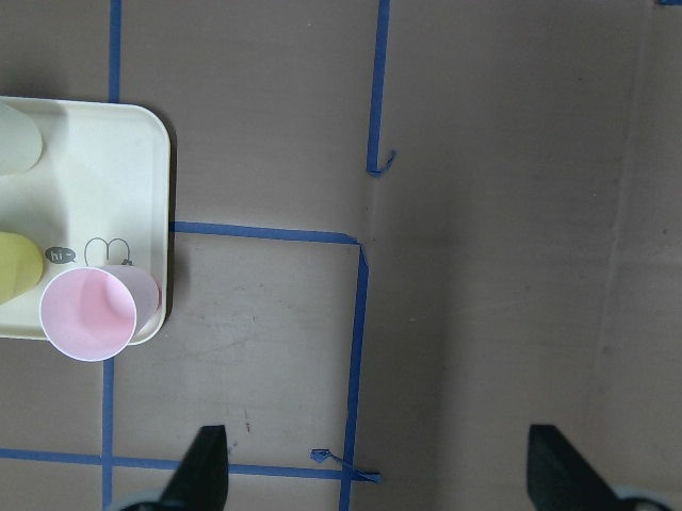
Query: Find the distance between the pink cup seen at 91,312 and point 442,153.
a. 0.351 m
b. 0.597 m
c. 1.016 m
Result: a
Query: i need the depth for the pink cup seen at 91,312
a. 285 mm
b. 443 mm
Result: b
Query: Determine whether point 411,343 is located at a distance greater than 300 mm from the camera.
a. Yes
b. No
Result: a
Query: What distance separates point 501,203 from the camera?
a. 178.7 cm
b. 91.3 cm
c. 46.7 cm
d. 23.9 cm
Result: c
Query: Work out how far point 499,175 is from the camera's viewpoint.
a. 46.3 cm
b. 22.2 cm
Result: a
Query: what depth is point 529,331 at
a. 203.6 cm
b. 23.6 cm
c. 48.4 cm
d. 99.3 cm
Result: c
